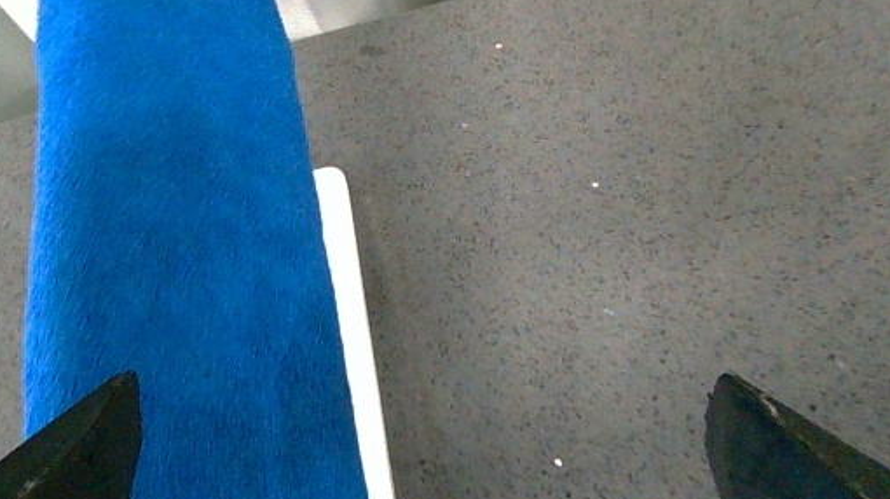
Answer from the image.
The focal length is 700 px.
### Which way is the bright royal-blue fuzzy cloth towel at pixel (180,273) from the gripper, left or right?
Left, judging by the image.

### How far ahead along the tool axis is the bright royal-blue fuzzy cloth towel from the TCP?
Close to 12.0 cm.

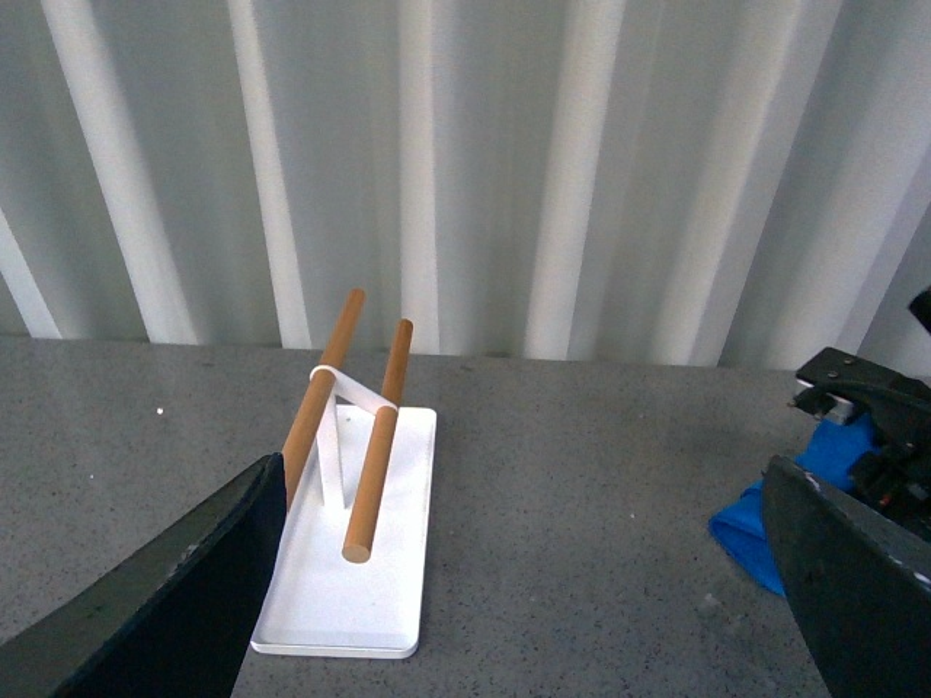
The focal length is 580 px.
### Which way is the bright royal-blue fuzzy cloth towel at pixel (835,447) from the gripper, left or right?
Right, judging by the image.

### How far ahead along the tool axis is the bright royal-blue fuzzy cloth towel from the TCP?
Close to 19.8 cm.

